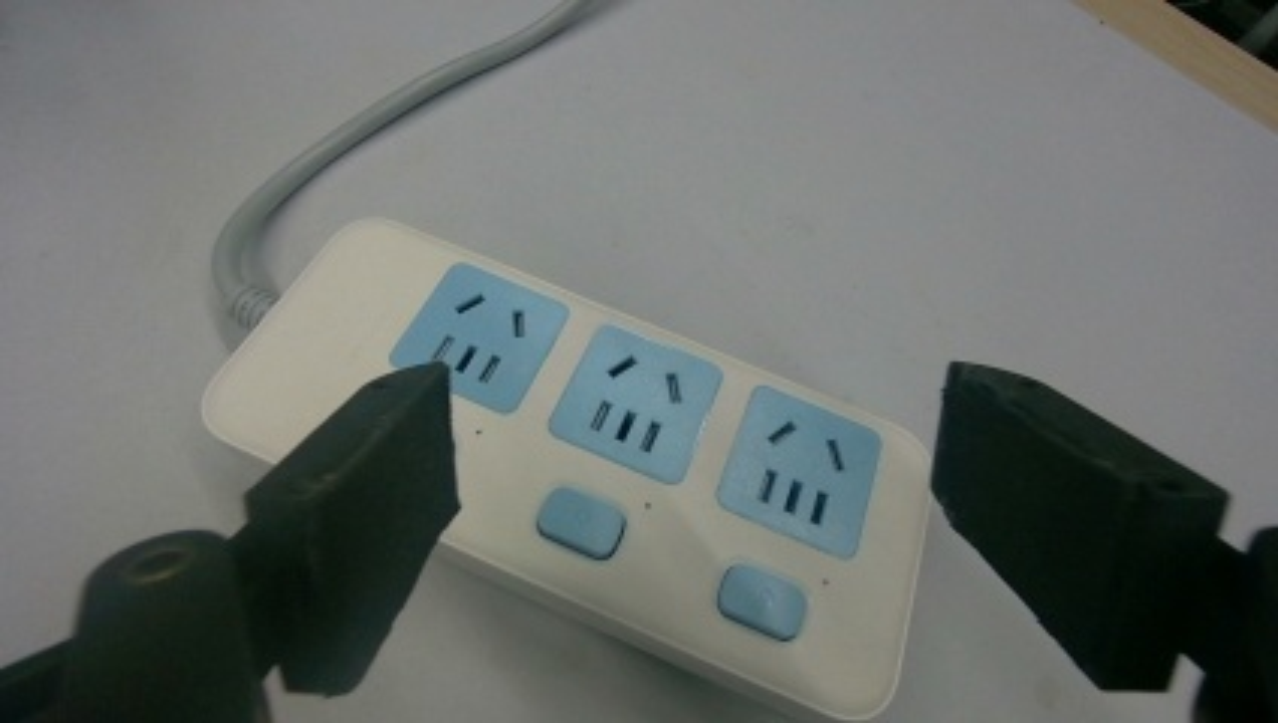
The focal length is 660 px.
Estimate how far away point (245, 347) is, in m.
0.154
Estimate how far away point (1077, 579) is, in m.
0.071
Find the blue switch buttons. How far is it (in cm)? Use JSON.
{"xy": [583, 522], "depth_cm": 14.1}
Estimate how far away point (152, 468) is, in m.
0.166
